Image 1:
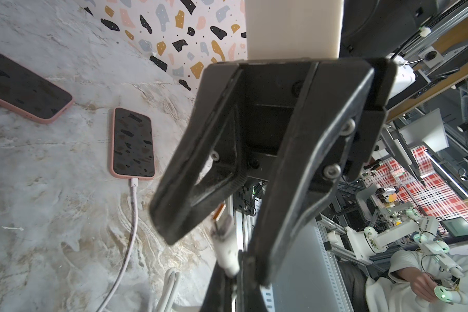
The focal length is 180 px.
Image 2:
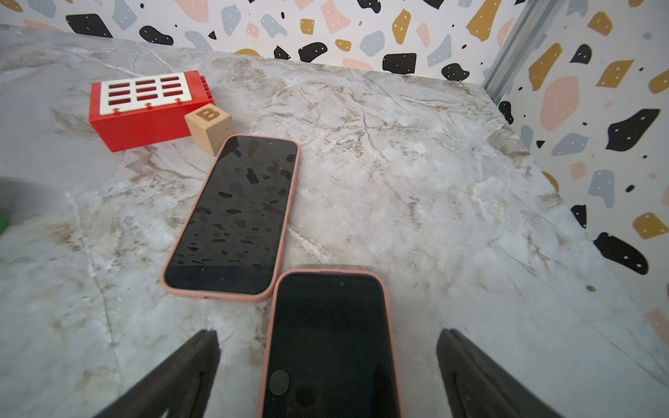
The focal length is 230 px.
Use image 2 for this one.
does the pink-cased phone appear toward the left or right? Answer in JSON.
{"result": "left"}
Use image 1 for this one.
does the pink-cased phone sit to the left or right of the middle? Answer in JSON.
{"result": "left"}
